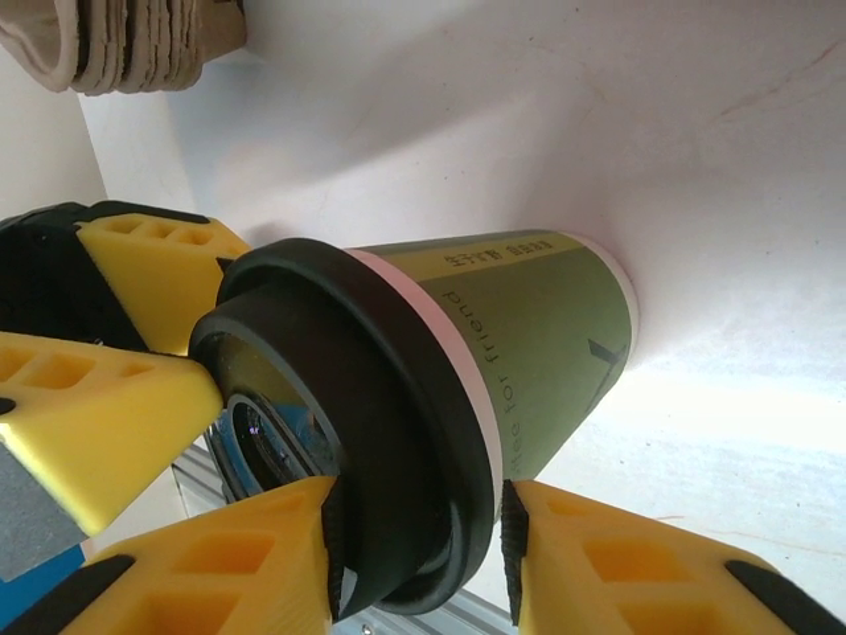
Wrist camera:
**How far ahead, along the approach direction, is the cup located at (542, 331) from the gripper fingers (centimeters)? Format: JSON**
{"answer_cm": 4.0}

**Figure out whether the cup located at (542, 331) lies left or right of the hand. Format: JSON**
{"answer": "right"}

